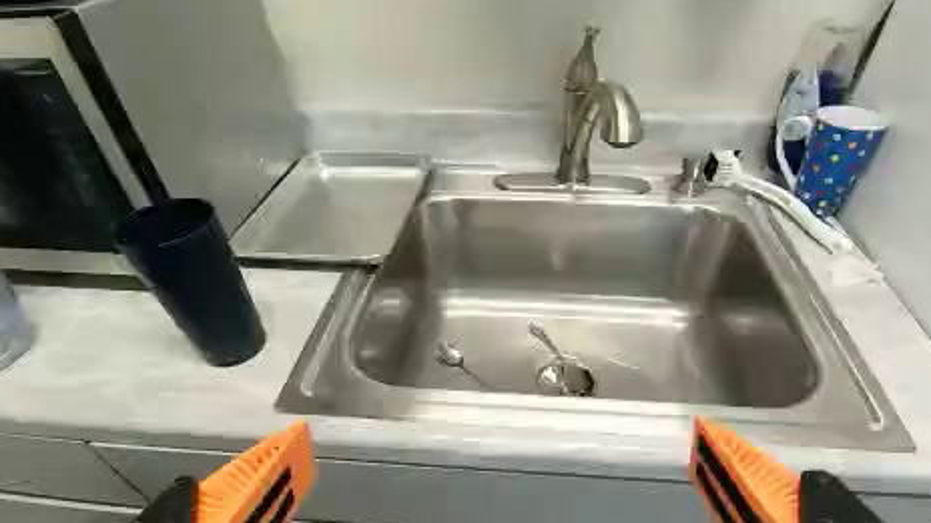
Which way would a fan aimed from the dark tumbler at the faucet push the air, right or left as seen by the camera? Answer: right
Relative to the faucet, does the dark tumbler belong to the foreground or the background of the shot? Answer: the foreground
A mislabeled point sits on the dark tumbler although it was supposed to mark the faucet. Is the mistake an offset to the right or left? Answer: left
